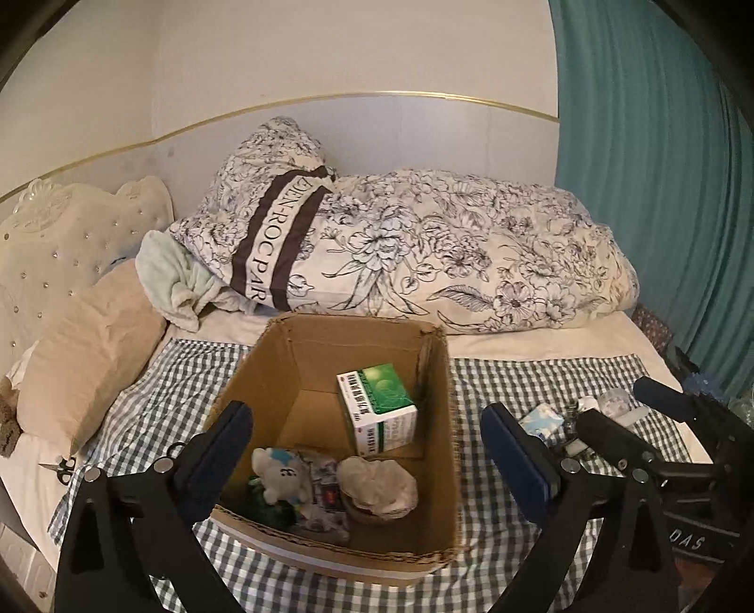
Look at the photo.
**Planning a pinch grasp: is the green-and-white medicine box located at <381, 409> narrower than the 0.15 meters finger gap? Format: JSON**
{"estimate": true}

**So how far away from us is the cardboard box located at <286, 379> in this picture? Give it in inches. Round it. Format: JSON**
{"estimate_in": 16}

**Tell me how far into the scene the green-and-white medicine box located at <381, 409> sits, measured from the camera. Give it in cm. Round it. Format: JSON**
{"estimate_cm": 33}

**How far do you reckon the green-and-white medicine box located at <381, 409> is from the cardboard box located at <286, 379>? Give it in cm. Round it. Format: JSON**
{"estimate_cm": 16}

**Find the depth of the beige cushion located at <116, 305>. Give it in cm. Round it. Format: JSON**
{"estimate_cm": 49}

